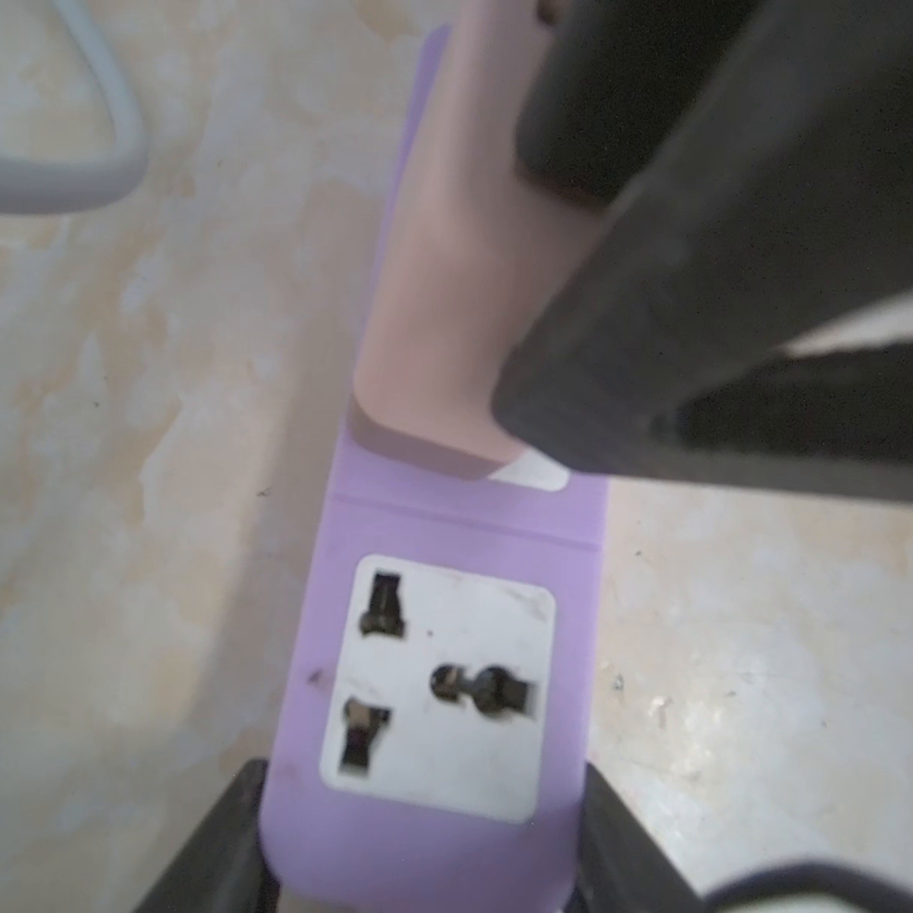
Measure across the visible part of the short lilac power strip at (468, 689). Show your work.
Physical span: about 4.1 cm
Opposite edges: (293, 653), (588, 715)
Span in pixels = sqrt((588 - 293)^2 + (715 - 653)^2) = 301 px
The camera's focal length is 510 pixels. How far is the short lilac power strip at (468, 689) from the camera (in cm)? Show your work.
Depth = focal length * physical span / span in pixels = 510 * 4.1 / 301 = 6.9 cm
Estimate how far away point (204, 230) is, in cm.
12.1
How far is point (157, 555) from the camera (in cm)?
10.4
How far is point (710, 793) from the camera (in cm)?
10.1
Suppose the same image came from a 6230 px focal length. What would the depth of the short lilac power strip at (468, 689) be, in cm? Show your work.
Depth = focal length * physical span / span in pixels = 6230 * 4.1 / 301 = 84.9 cm
